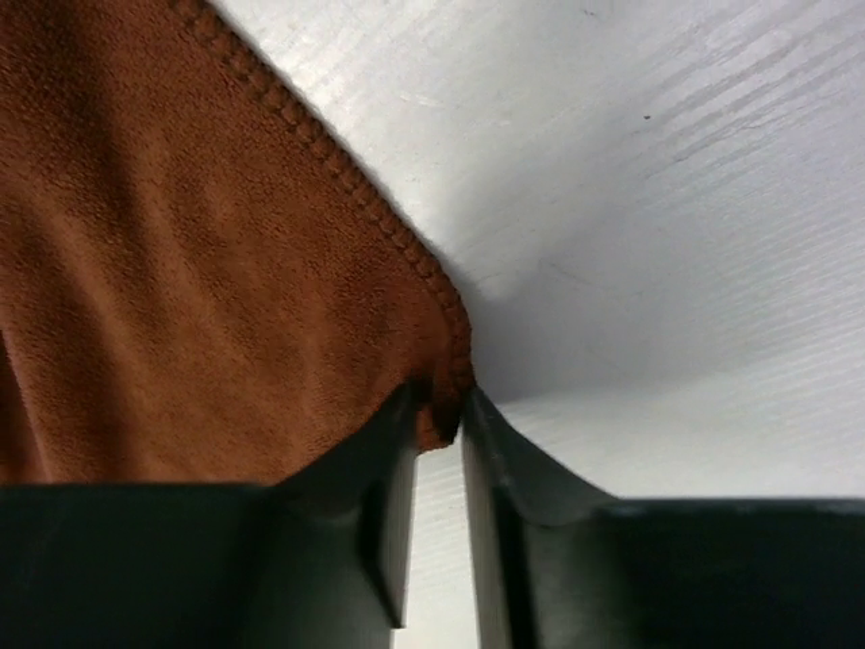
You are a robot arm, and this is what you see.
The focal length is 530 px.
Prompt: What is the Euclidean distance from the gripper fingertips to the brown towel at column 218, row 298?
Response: About 6.4 centimetres from the brown towel.

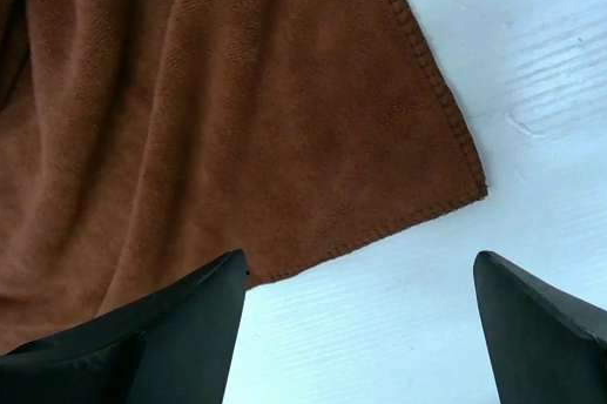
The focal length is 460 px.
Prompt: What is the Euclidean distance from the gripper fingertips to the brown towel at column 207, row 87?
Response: About 10.1 centimetres from the brown towel.

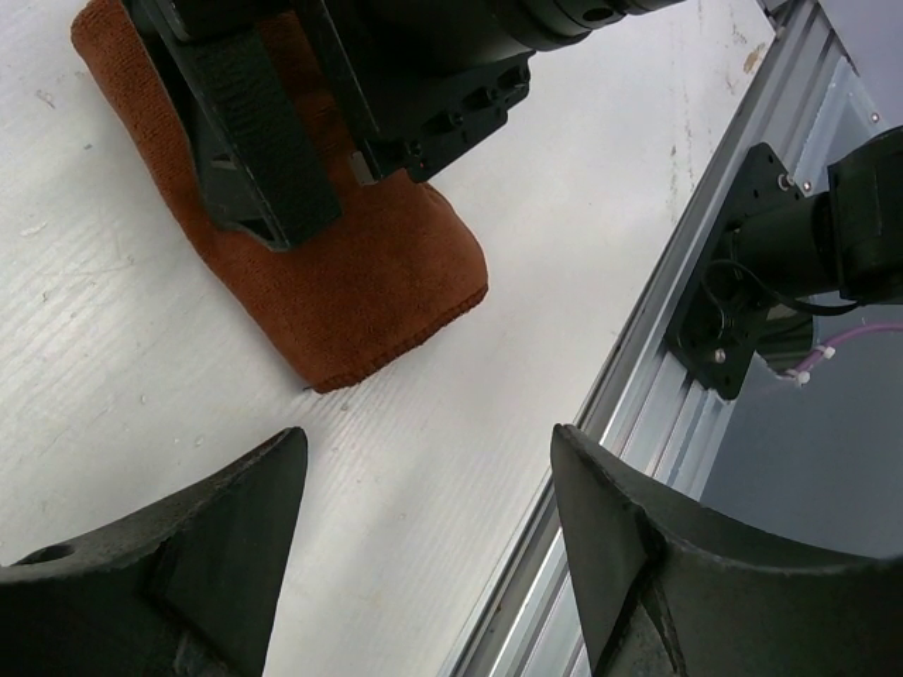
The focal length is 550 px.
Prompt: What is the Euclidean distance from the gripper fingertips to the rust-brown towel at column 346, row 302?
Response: About 7.8 centimetres from the rust-brown towel.

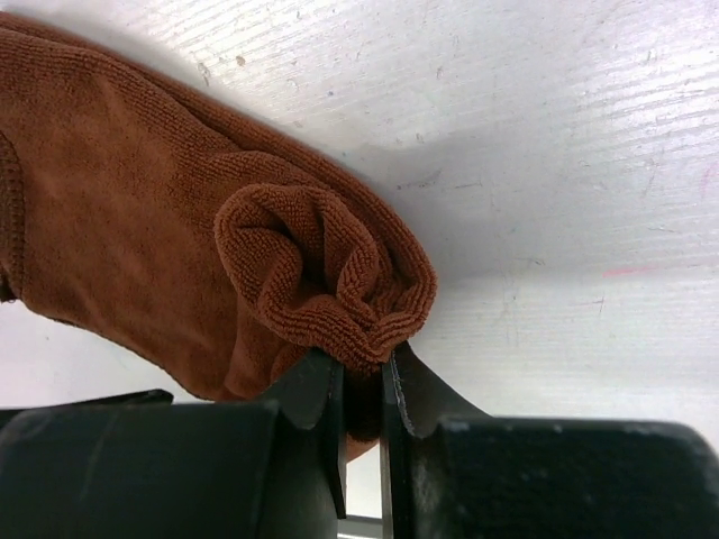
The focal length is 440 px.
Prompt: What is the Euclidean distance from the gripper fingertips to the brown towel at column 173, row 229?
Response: About 8.2 centimetres from the brown towel.

